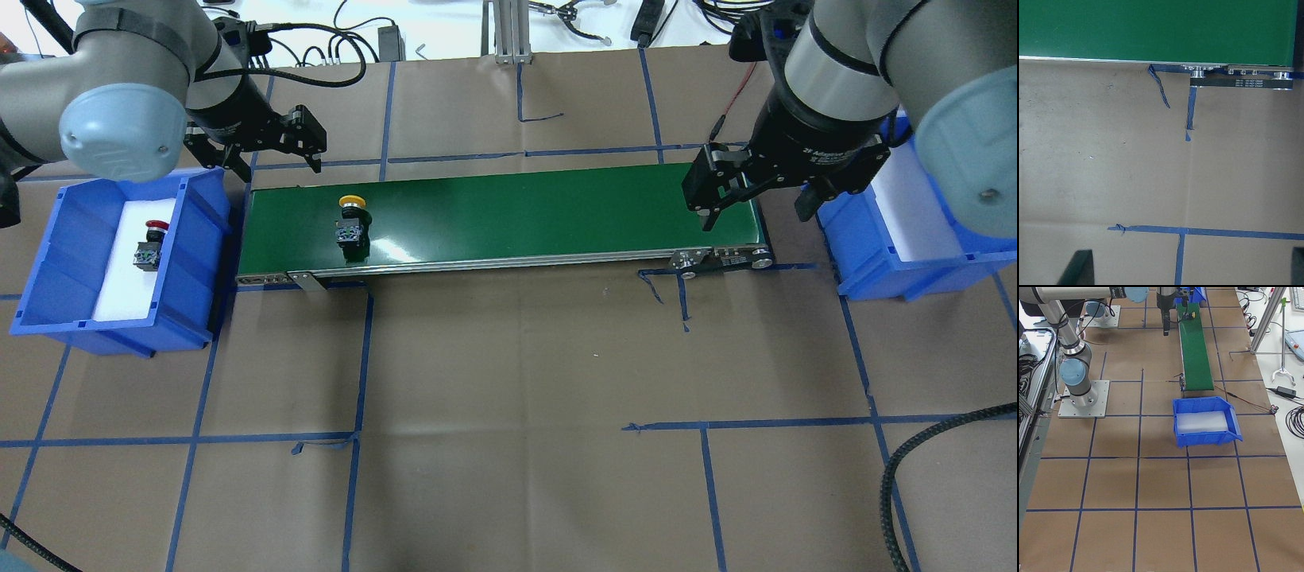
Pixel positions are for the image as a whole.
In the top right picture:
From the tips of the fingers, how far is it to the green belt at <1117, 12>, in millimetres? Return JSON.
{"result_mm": 310}
